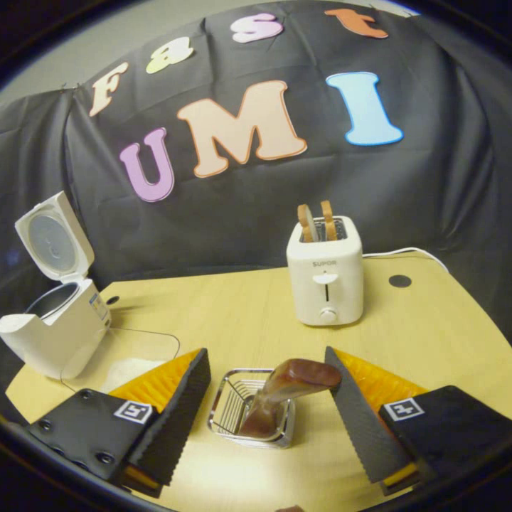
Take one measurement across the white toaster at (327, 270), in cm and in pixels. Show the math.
Real span ≈ 11.5 cm
Edges: (290, 274), (362, 268)
Span in pixels = √((362 − 290)² + (274 − 268)²) = 72 px
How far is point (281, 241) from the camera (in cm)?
70.3
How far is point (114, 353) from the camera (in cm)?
39.5
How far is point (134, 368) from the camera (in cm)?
35.0
